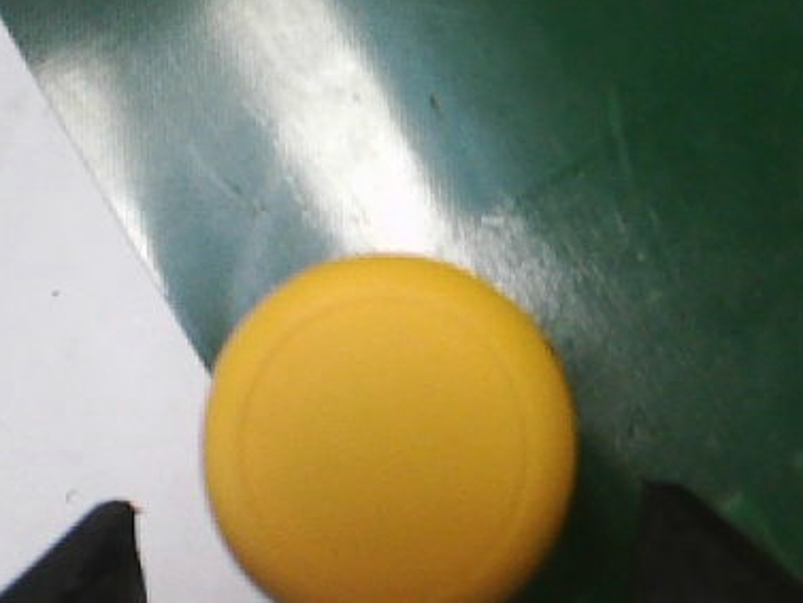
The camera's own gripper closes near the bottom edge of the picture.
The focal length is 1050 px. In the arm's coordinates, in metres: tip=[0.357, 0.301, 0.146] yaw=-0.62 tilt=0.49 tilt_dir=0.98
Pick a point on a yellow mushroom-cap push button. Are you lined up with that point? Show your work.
Yellow mushroom-cap push button: pixel (390, 444)
Spot straight below the gripper: (409, 576)
Offset right in the image ≈ -0.001 m
Offset up in the image ≈ 0.014 m
Image right, in the arm's axes = (cos(yaw), sin(yaw)) = (cos(-0.62), sin(-0.62)) = (0.814, -0.581)
Image up, in the arm's axes = (-sin(yaw), cos(yaw)) = (0.581, 0.814)
Move = offset right * image right + offset up * image up = -0.001 * (0.814, -0.581) + 0.014 * (0.581, 0.814) = (0.007, 0.012) m
Target = tip + move = (0.357, 0.301) + (0.007, 0.012) = (0.364, 0.313) m
Distance to move = sqrt(0.007^2 + 0.012^2) = 0.014 m
Lined up (within 0.02 m)? 0.014 < 0.02, so yes
